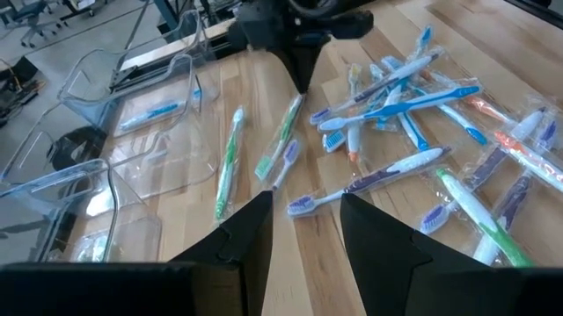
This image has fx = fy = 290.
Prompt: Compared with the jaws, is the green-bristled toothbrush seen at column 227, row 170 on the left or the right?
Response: Left.

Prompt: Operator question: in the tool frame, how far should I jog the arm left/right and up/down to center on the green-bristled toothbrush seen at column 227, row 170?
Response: Left 85 mm, down 85 mm.

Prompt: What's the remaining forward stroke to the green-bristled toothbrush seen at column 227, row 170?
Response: 251 mm.

